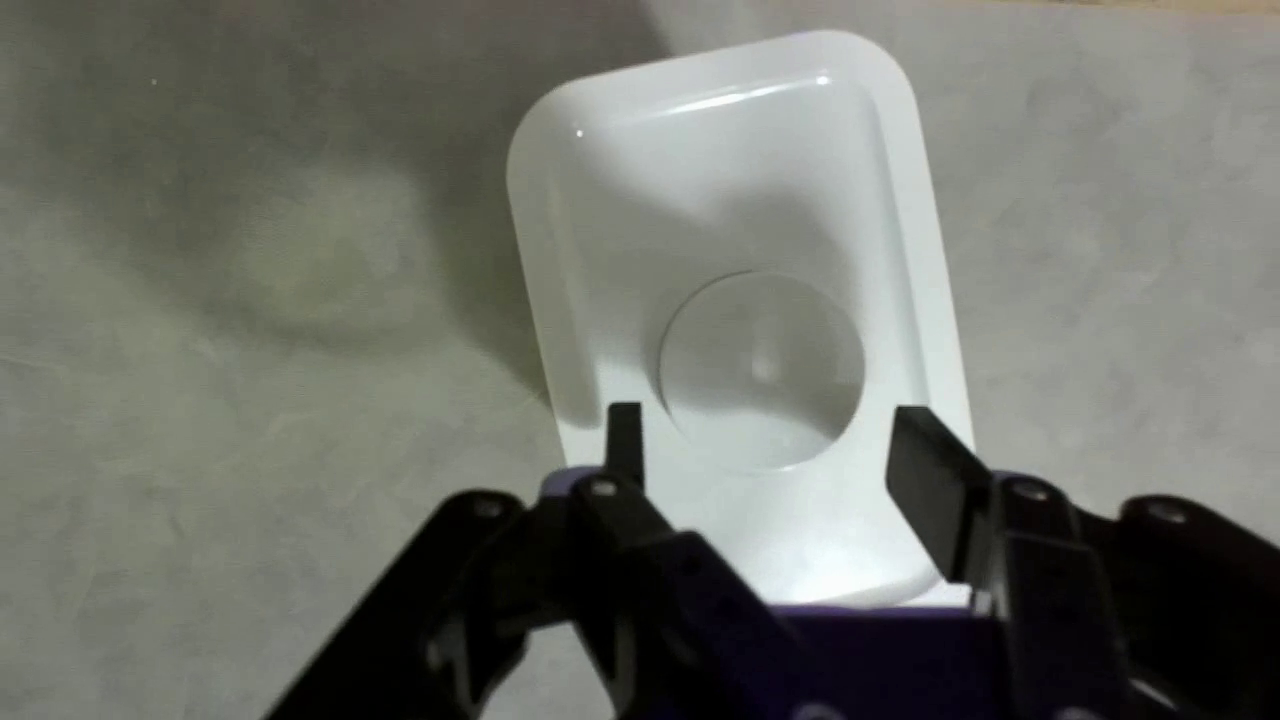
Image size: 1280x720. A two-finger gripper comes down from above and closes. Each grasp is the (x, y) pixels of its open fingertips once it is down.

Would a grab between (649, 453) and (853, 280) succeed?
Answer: Yes

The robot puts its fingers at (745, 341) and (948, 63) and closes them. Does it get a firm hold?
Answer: No

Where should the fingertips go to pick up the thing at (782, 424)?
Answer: [[697, 505], [813, 241]]

